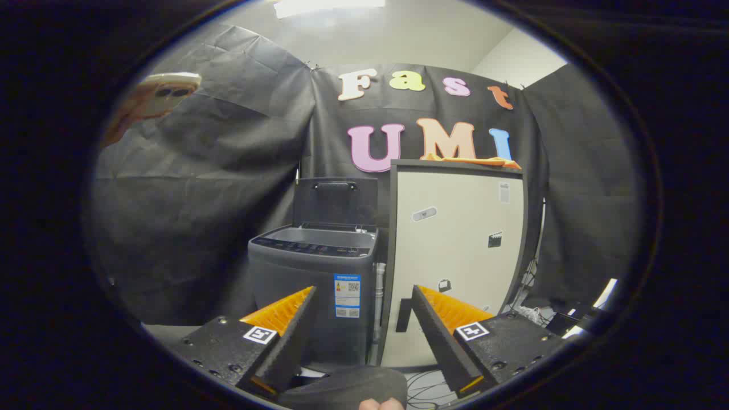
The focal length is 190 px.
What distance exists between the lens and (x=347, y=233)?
0.643 metres

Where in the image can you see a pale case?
(165, 94)

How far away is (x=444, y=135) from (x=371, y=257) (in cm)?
81.8

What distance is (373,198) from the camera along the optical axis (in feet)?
2.260

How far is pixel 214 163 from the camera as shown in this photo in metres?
0.438

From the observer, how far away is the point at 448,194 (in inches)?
14.76

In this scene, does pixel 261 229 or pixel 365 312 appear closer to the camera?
pixel 365 312

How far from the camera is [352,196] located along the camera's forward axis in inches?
27.29

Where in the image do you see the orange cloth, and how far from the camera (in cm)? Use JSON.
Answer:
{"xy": [481, 162], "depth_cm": 36.1}

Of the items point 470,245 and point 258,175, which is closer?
point 470,245

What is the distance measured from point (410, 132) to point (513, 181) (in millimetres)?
652

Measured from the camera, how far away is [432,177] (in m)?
0.374

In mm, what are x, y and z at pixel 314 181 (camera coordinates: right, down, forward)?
(-213, -137, 702)

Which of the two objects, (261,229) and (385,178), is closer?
(261,229)

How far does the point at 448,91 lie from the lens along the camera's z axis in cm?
83.9

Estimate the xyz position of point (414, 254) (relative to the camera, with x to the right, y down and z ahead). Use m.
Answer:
(0.098, 0.104, 0.381)

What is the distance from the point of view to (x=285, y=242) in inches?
18.36

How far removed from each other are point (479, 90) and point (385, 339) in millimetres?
1581

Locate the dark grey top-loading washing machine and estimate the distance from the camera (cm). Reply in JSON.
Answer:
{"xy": [313, 266], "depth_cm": 37.7}

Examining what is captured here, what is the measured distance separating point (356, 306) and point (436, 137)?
36.14 inches
